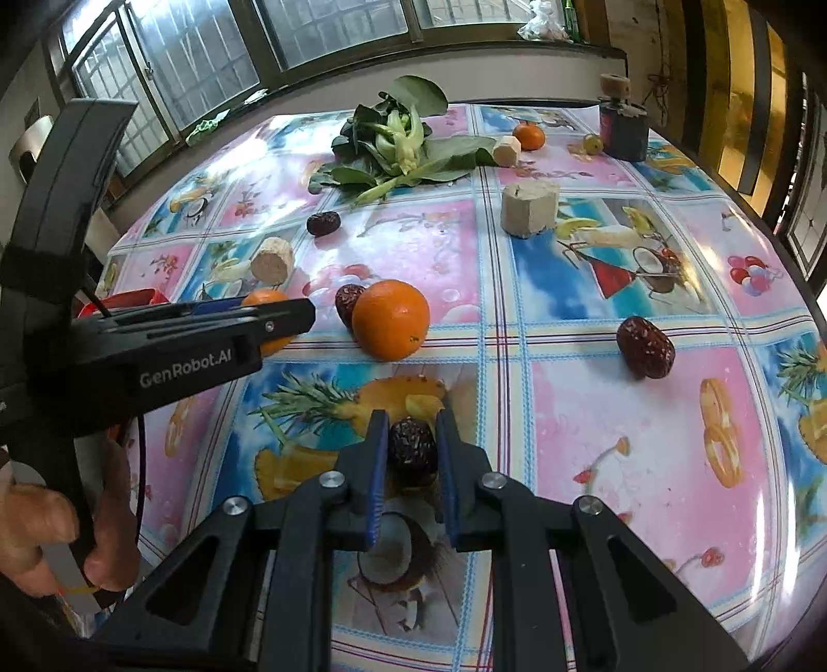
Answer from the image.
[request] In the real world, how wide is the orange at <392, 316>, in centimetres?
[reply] 3.2 centimetres.
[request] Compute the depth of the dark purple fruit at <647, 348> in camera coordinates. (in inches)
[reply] 4.0 inches.
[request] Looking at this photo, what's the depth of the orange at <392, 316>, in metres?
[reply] 0.125 metres.
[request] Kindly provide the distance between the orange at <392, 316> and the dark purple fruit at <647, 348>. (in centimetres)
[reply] 10.6 centimetres.
